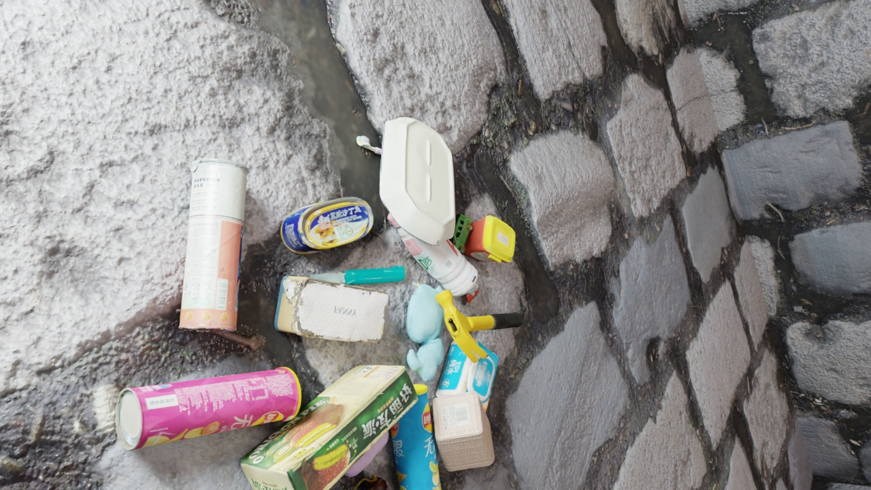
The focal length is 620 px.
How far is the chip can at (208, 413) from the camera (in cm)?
77.1
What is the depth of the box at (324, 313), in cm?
93.3
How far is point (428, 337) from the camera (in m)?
1.055
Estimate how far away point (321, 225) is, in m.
0.928
